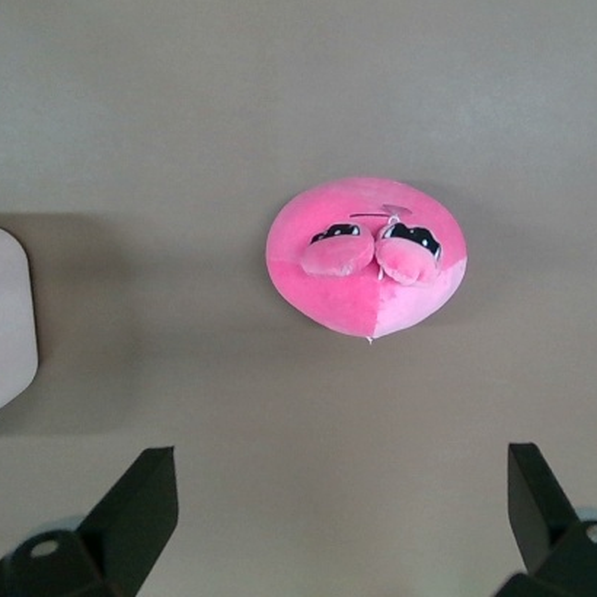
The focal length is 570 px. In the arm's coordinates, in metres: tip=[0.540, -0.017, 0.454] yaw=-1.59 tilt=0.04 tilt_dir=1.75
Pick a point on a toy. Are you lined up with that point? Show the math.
Toy: at (366, 251)
Going straight down, the gripper lands at: (379, 276)
Gap right in the image: about -0.008 m
Gap up in the image: about 0.025 m
Image right, in the arm's axes = (cos(yaw), sin(yaw)) = (cos(-1.59), sin(-1.59)) = (-0.019, -1.000)
Image up, in the arm's axes = (-sin(yaw), cos(yaw)) = (1.000, -0.019)
Move = gap right * image right + gap up * image up = -0.008 * (-0.019, -1.000) + 0.025 * (1.000, -0.019) = (0.025, 0.008) m
New position = tip + move = (0.540, -0.017) + (0.025, 0.008) = (0.565, -0.009) m
Distance to move = sqrt(0.025^2 + 0.008^2) = 0.026 m
Lined up (within 0.02 m)? 0.026 >= 0.02, so no
